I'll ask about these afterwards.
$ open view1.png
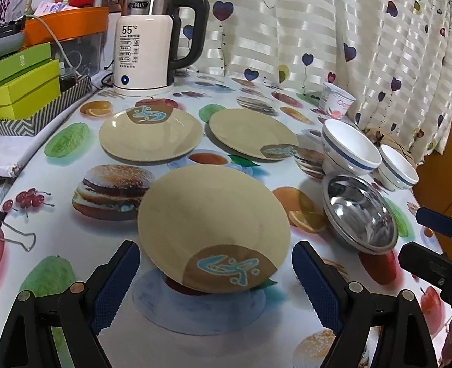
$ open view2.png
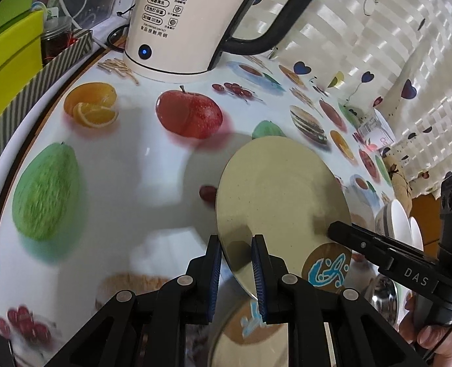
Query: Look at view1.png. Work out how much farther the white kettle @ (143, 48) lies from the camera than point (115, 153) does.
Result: The gap is 0.096 meters.
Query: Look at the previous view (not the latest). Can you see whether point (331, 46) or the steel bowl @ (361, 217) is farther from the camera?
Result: Point (331, 46) is the farther one.
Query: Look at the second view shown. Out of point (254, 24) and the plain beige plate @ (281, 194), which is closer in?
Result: I'd say the plain beige plate @ (281, 194).
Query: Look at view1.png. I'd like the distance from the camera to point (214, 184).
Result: The depth is 0.236 meters.
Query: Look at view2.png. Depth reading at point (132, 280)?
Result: About 0.128 meters from the camera.
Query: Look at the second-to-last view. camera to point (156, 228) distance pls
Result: About 0.178 meters from the camera.
